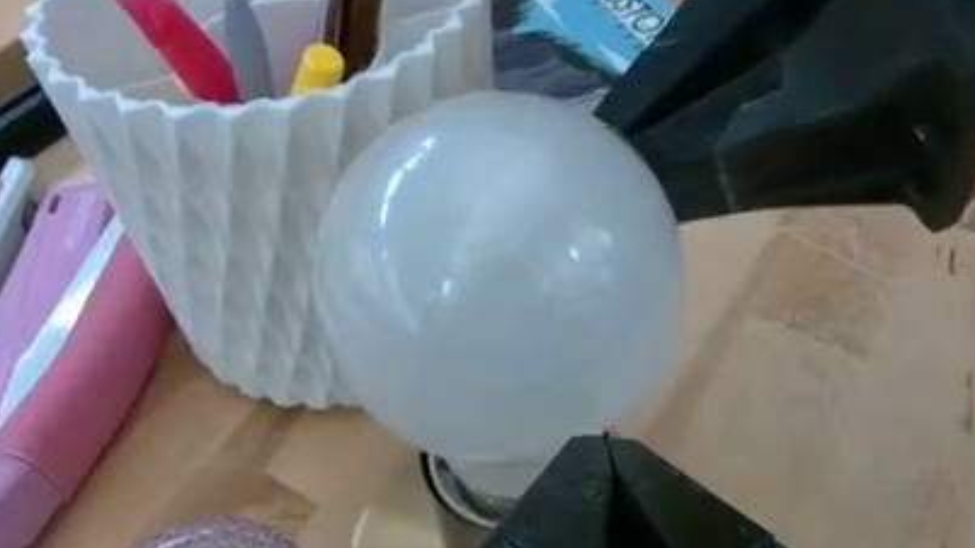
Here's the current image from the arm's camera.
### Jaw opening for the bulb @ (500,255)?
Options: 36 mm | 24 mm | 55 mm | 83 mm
55 mm

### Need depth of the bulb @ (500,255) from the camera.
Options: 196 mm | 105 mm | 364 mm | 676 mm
105 mm

